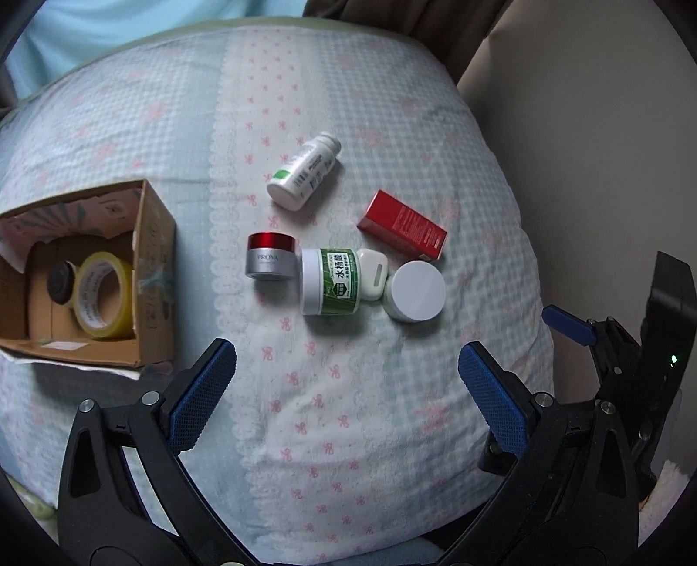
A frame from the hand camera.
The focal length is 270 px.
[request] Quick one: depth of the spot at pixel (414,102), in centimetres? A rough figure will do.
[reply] approximately 41 centimetres
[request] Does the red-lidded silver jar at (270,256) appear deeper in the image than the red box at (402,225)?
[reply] no
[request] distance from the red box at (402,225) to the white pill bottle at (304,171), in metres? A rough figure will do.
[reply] approximately 0.13 metres
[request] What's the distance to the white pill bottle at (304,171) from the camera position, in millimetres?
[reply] approximately 280 millimetres
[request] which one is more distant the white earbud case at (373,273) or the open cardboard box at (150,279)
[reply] the white earbud case
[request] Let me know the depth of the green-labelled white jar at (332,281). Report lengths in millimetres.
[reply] approximately 241 millimetres
